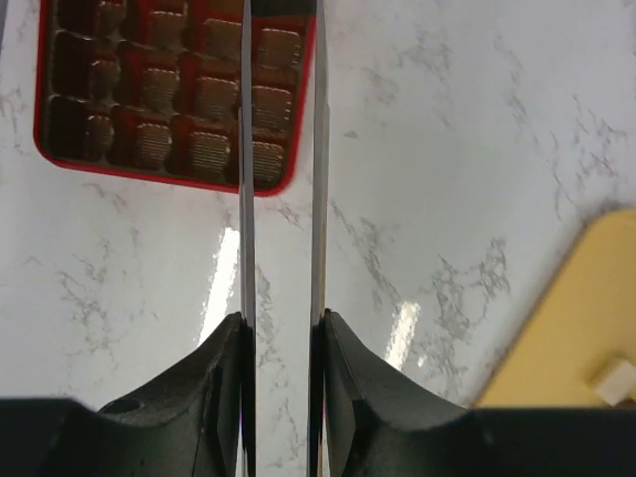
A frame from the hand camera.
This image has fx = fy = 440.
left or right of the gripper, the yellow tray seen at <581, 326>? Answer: right
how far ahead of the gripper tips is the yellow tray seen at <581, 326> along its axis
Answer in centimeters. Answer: 11.2
